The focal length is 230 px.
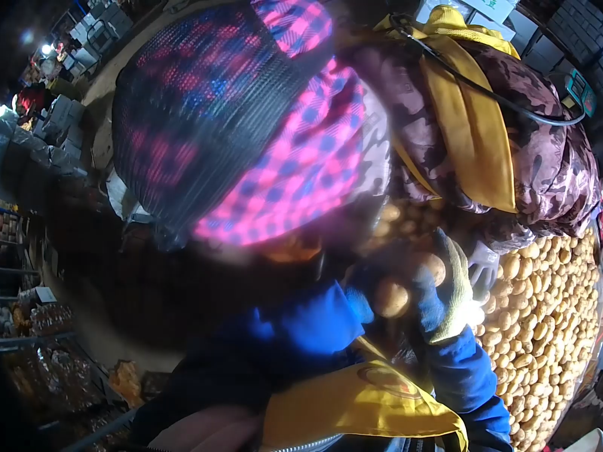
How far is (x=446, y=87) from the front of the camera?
4.96 inches

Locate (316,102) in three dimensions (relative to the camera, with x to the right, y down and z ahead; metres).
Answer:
(0.008, -0.080, 0.134)

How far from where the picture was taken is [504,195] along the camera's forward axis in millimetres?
133

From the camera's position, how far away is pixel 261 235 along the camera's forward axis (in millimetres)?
212

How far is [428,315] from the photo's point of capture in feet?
0.76

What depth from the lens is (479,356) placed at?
21.1 cm

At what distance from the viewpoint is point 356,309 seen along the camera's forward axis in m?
0.29

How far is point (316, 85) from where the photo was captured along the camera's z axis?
0.429 ft

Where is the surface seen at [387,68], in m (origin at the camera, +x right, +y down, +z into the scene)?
(0.066, -0.129, 0.146)

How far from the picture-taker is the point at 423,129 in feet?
0.51

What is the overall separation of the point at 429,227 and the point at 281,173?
0.57 meters

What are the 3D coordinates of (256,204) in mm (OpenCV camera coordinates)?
(-29, -14, 148)

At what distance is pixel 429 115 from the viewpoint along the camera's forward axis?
0.475 ft

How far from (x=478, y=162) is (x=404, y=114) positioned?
72 millimetres
